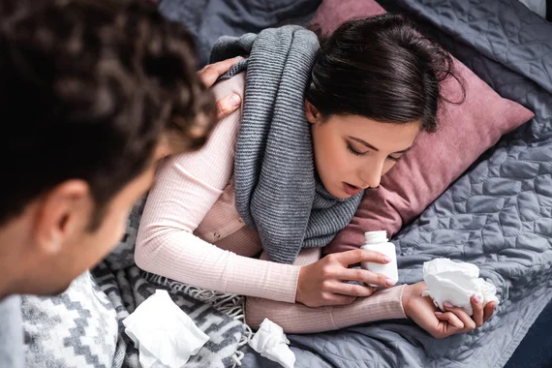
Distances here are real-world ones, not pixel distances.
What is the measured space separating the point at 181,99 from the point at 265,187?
0.72 metres

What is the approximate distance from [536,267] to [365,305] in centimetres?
40

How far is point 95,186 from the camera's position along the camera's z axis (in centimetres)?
51

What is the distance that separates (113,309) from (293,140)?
52cm

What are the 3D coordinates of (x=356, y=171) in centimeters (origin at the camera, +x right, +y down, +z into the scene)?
(17, -3, 121)

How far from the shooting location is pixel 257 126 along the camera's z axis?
4.04 feet

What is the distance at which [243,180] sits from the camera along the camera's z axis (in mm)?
1246

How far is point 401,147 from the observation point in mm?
1181

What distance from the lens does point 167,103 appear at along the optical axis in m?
0.53

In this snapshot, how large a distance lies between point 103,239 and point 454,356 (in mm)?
920

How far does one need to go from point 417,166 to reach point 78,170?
111 centimetres

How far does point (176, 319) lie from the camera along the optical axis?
123 centimetres

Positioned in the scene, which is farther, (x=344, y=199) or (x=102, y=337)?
(x=344, y=199)

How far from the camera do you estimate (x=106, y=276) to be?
135cm

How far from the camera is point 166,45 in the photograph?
0.53 meters

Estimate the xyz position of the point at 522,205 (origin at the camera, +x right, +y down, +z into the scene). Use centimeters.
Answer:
(59, 5, 139)

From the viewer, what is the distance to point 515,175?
1449 mm

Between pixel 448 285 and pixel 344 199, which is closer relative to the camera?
pixel 448 285

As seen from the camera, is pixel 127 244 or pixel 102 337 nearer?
pixel 102 337

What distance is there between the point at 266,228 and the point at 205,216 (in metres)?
0.15

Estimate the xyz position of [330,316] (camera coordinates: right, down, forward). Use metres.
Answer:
(0.12, 0.29, 1.27)
